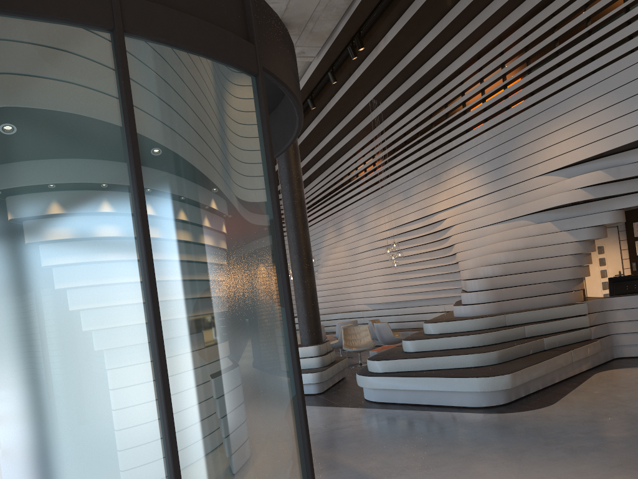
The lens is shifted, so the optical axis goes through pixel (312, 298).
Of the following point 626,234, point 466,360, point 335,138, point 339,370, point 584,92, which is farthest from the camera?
point 335,138

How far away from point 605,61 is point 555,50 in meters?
0.98

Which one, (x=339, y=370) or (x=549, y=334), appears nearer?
(x=549, y=334)

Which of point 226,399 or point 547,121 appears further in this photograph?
point 547,121

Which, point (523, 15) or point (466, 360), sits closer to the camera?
point (466, 360)

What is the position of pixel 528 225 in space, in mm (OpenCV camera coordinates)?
(3413, -1164, 8704)

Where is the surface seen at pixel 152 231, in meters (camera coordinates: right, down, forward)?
(-0.50, -0.21, 1.73)

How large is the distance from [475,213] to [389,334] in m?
3.01

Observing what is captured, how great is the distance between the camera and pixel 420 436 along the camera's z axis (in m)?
5.37

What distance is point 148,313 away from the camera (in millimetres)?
1696

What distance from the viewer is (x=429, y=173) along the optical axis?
447 inches

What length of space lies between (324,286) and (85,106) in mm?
15166

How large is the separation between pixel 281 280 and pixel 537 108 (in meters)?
7.54

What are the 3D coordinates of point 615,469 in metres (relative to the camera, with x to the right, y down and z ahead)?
(2.15, 1.21, 3.90)

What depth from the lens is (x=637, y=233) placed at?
10.2 metres

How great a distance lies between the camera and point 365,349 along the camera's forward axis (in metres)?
10.8

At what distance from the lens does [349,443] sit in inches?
214

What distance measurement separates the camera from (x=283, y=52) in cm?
248

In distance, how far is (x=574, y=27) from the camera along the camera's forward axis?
7.53m

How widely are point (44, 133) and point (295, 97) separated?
4.43 feet

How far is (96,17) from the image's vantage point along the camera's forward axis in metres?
1.65

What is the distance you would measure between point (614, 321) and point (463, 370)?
10.0ft

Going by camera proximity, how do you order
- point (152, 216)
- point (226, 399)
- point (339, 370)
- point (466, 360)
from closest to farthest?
1. point (152, 216)
2. point (226, 399)
3. point (466, 360)
4. point (339, 370)
